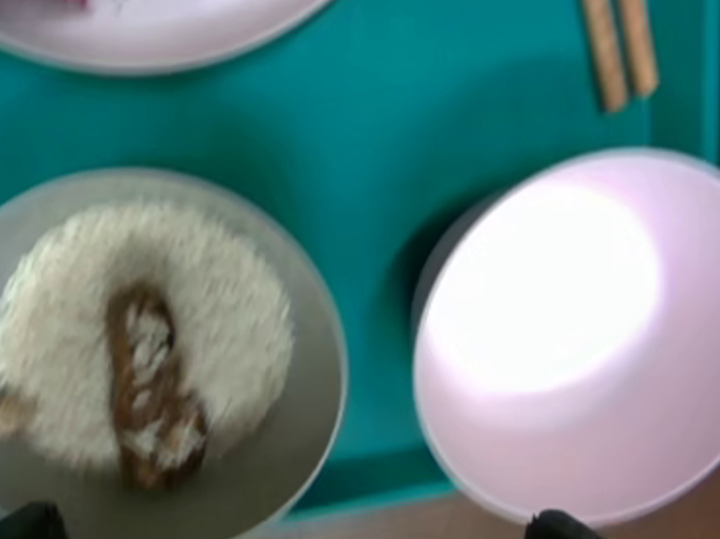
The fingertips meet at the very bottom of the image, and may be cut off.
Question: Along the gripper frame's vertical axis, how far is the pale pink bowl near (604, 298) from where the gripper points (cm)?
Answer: It's 2.5cm down in the gripper's frame.

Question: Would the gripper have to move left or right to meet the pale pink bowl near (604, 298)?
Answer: The answer is right.

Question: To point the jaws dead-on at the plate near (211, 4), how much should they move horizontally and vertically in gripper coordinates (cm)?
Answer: Move 2.6cm left and 7.1cm up.

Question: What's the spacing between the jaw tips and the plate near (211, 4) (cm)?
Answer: It's 16.4cm.

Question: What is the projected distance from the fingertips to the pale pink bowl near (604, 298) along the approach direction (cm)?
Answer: 13.9cm more.

